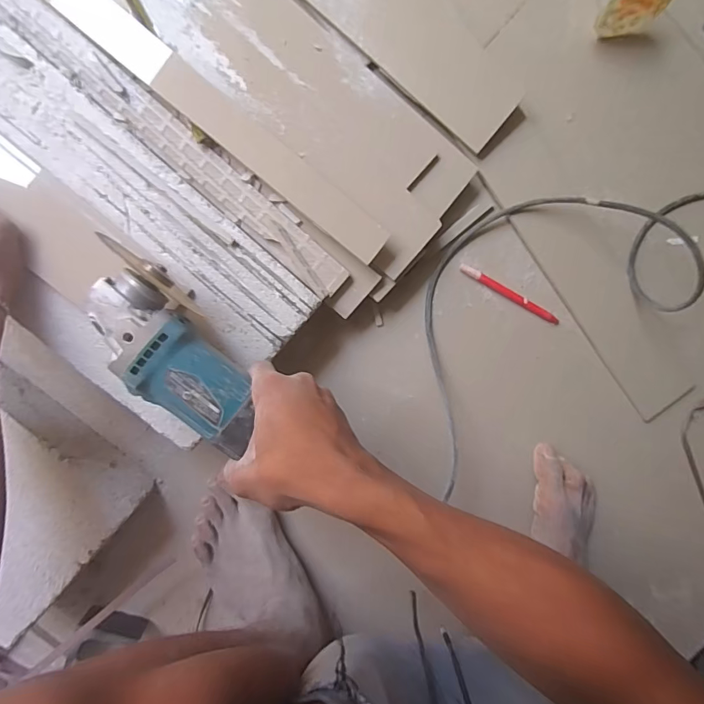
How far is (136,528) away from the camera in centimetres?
51.2

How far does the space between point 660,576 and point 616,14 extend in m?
0.652

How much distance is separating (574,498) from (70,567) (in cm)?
52.6

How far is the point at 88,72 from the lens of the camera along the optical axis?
0.404 m

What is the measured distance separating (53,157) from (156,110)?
0.101 meters

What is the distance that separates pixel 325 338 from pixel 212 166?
0.208 metres

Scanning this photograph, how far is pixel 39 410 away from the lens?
0.448m

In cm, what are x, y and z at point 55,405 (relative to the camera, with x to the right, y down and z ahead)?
(-32.1, 5.8, 47.4)

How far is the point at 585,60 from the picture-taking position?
1.555 ft

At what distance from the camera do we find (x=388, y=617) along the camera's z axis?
0.480 m

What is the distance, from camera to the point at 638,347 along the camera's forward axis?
508 mm

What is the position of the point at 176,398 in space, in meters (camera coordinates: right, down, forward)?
(-0.135, 0.036, 0.336)

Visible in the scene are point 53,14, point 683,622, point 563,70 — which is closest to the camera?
point 53,14

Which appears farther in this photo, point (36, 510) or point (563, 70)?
point (563, 70)

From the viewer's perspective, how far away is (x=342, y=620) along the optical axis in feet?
1.624

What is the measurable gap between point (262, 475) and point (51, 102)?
373mm

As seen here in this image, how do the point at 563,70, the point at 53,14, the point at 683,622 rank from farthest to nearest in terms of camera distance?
the point at 683,622
the point at 563,70
the point at 53,14

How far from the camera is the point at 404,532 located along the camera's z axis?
287 millimetres

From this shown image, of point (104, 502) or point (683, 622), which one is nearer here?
point (104, 502)

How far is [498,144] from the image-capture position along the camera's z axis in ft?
1.564

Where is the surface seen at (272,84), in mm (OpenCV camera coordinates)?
(-77, -260, 425)

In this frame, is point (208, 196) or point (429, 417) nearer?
point (208, 196)

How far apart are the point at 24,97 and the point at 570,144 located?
538 millimetres
